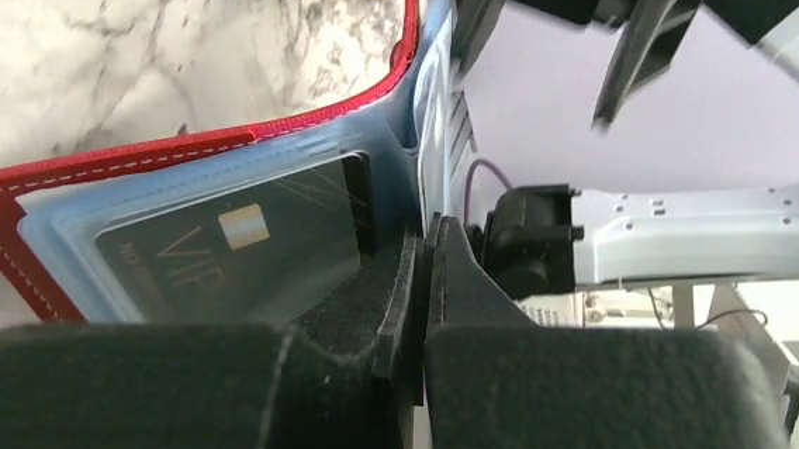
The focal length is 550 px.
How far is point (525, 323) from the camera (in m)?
0.079
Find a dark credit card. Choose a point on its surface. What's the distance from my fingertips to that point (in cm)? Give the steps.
Where the fingertips would meet: at (429, 228), depth ≈ 14.9 cm
Dark credit card: at (232, 242), depth ≈ 11.5 cm
Ahead = object depth - fingertip depth = 11.5 - 14.9 = -3.4 cm
Right of the fingertips ≈ -4.0 cm
Down from the fingertips ≈ -0.1 cm
Total distance = sqrt(ahead^2 + right^2 + down^2) = sqrt((-3.4)^2 + (-4.0)^2 + (-0.1)^2) = 5.3 cm
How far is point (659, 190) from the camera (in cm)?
74.6
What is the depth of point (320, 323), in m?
0.076
